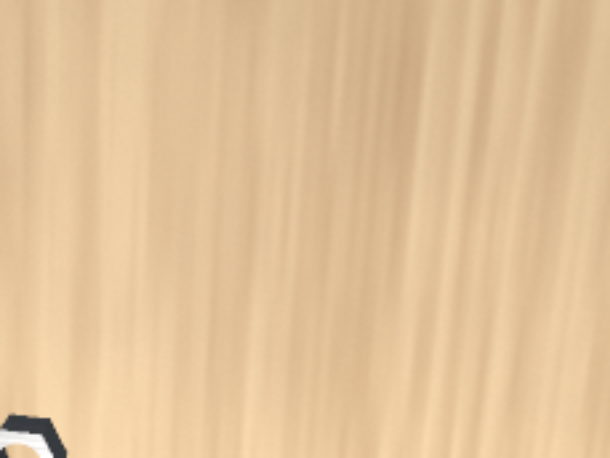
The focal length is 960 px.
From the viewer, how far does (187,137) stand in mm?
162

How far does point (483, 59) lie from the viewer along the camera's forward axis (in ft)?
0.525

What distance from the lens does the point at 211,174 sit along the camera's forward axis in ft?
0.536

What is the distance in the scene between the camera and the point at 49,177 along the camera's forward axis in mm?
163

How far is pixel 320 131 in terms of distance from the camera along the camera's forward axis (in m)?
0.162

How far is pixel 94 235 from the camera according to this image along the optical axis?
16.5 centimetres
